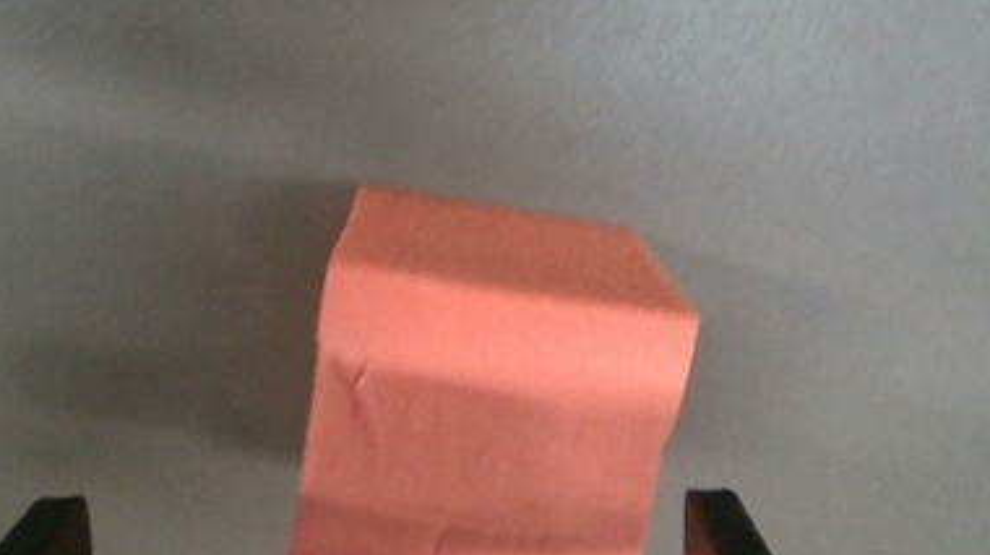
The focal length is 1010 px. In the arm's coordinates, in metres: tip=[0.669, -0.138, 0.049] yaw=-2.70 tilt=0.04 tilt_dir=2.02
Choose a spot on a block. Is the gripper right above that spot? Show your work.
Block: at (491, 431)
Where the gripper would land: (390, 514)
Offset right in the image ≈ 0.017 m
Offset up in the image ≈ 0.016 m
Image right, in the arm's axes = (cos(yaw), sin(yaw)) = (cos(-2.70), sin(-2.70)) = (-0.904, -0.427)
Image up, in the arm's axes = (-sin(yaw), cos(yaw)) = (0.427, -0.904)
Move = offset right × image right + offset up × image up = 0.017 × (-0.904, -0.427) + 0.016 × (0.427, -0.904) = (-0.009, -0.022) m
Target = tip + move = (0.669, -0.138) + (-0.009, -0.022) = (0.660, -0.160) m
Length of the move = √((-0.009)² + (-0.022)²) = 0.024 m
Lined up (within 0.02 m)? 0.024 ≥ 0.02, so no
